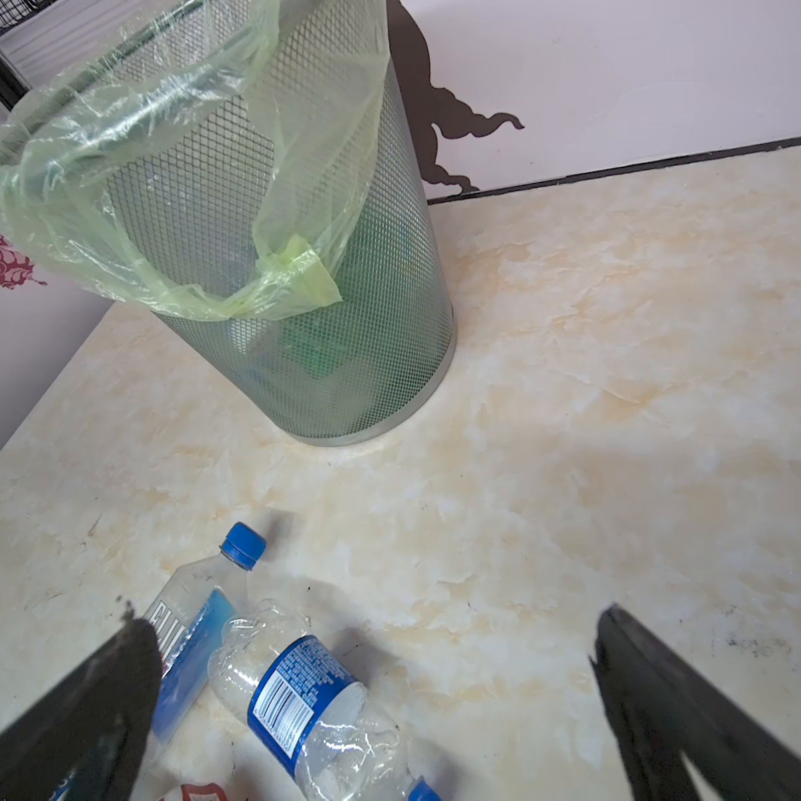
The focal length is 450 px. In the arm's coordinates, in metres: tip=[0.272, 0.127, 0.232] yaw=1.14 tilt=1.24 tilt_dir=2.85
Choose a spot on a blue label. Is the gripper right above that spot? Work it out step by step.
Blue label: at (308, 677)
Going straight down, the gripper lands at: (520, 746)
Gap right in the picture: about -0.106 m
Gap up in the picture: about 0.030 m
Picture right, in the arm's axes = (cos(yaw), sin(yaw)) = (cos(1.14), sin(1.14)) = (0.418, 0.909)
Picture up, in the arm's axes = (-sin(yaw), cos(yaw)) = (-0.909, 0.418)
Move = gap right * picture right + gap up * picture up = -0.106 * (0.418, 0.909) + 0.030 * (-0.909, 0.418) = (-0.072, -0.084) m
Goal = tip + move = (0.272, 0.127) + (-0.072, -0.084) = (0.200, 0.043) m
Length of the move = sqrt((-0.072)^2 + (-0.084)^2) = 0.111 m
Lined up (within 0.02 m)? 0.111 >= 0.02, so no
